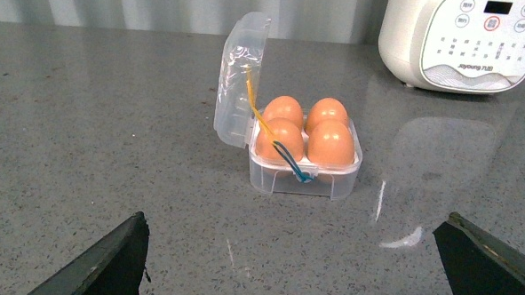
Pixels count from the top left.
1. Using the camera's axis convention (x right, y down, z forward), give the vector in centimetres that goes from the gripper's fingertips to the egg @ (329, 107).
(5.6, -6.2, 23.6)
